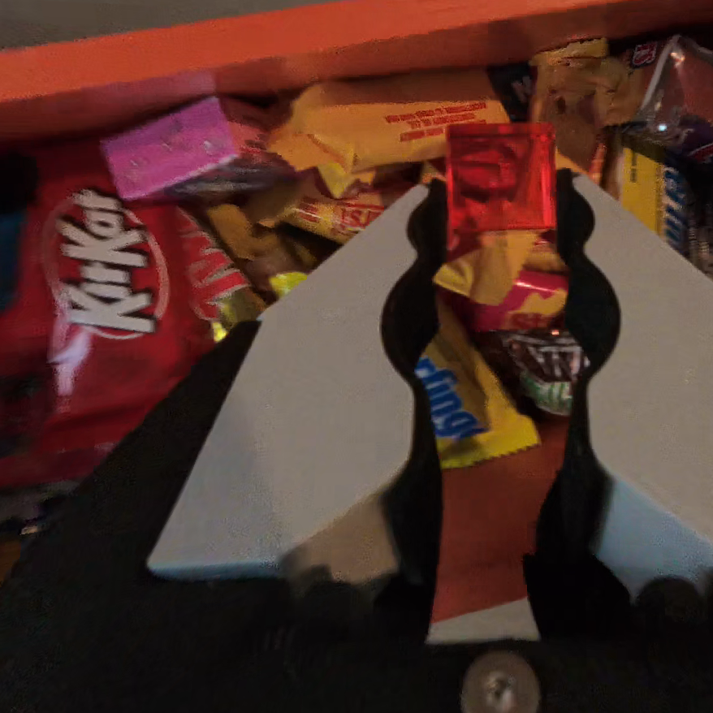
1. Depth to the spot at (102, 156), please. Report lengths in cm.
17.8 cm
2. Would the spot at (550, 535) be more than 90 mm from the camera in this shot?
yes
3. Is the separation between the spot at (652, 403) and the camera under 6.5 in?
yes
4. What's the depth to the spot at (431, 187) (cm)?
12.3 cm
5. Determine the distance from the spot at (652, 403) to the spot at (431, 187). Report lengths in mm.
64 mm
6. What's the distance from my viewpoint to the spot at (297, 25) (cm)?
11.7 cm
